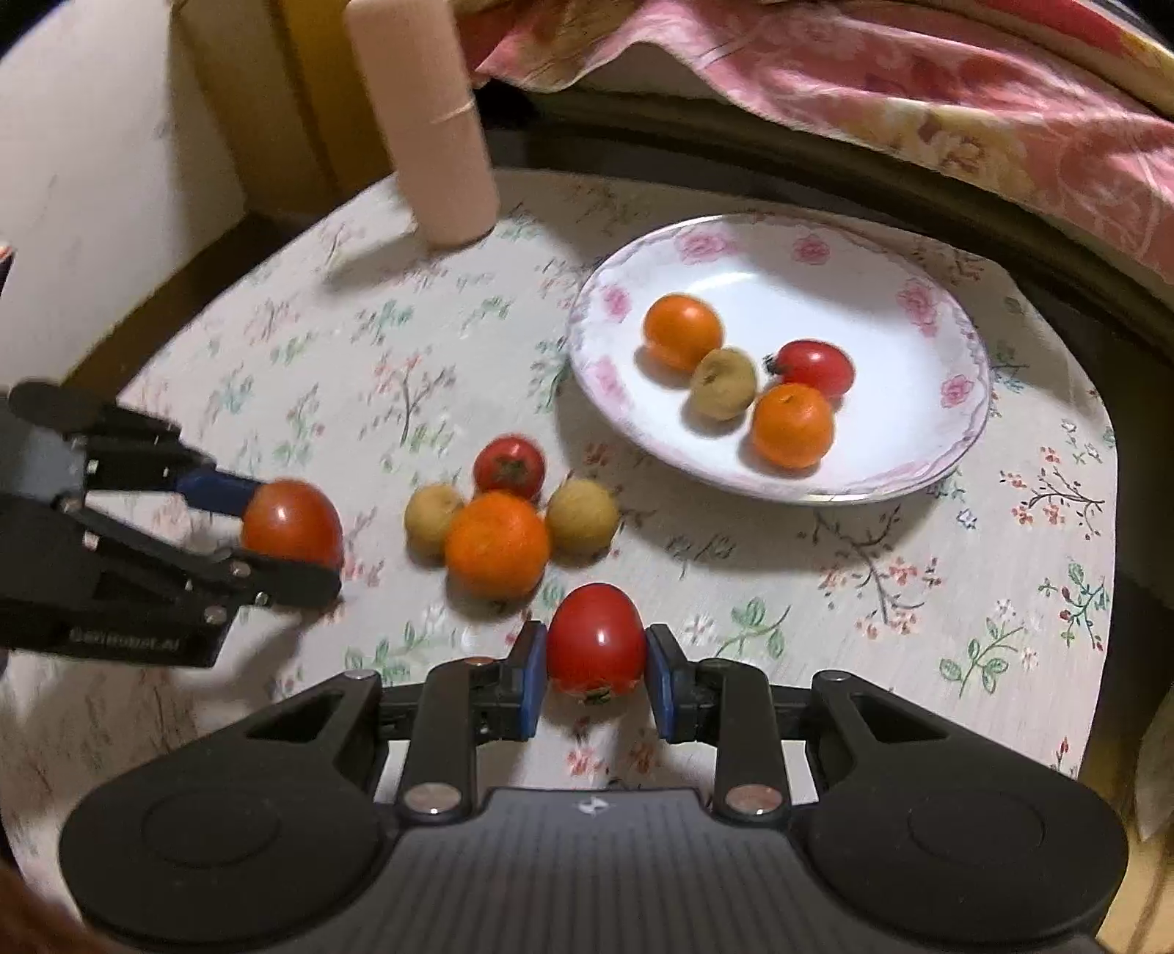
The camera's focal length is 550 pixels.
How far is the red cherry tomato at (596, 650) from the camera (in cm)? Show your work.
True size: about 3.0 cm
Opposite edges: (596, 583), (596, 701)
Size in the image = 701 - 583 = 118 px
Distance from the camera = focal length * true size / size in the image = 550 * 3.0 / 118 = 14.0 cm
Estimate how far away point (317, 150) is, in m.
0.553
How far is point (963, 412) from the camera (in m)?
0.175
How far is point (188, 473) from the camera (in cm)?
17.0
